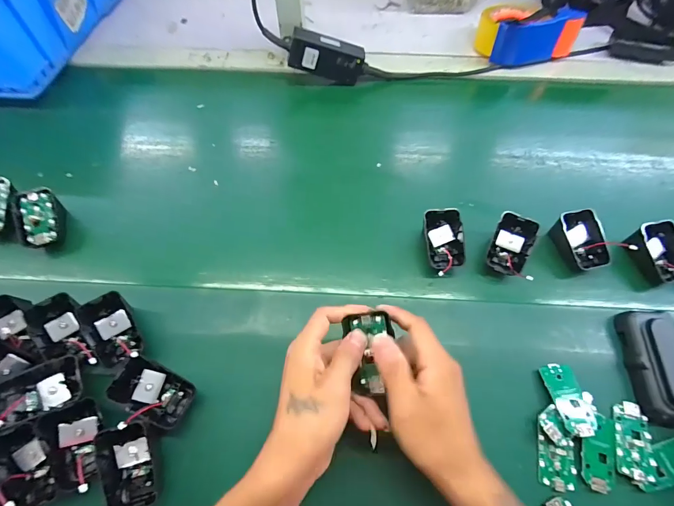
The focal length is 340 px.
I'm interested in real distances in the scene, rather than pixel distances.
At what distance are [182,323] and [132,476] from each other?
0.462 ft

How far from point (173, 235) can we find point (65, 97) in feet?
0.990

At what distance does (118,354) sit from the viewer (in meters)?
0.343

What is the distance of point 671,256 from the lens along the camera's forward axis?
400 mm

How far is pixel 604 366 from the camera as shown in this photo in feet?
1.159

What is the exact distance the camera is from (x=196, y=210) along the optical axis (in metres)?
0.618

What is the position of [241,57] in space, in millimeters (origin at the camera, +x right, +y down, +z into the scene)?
(-168, -342, 599)

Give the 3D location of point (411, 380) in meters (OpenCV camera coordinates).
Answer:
(0.058, 0.100, 0.267)

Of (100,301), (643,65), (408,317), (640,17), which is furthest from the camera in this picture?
(640,17)

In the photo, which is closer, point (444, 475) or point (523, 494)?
point (444, 475)

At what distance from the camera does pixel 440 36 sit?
2.085 ft

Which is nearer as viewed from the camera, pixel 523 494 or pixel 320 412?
pixel 320 412

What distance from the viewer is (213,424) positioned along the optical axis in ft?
1.125

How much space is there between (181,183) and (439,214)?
442mm

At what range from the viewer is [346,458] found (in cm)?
31.6

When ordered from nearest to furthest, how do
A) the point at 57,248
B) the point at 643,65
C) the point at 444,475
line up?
the point at 444,475
the point at 57,248
the point at 643,65

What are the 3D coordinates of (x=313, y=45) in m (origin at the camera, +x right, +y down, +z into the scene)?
(-0.036, -0.311, 0.515)

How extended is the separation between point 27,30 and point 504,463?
32.99 inches

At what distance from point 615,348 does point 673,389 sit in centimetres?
5.3

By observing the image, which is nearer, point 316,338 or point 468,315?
point 316,338

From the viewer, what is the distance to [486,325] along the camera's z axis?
0.372 metres

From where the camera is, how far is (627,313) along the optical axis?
36.5cm

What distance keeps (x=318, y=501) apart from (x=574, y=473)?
23.1 cm
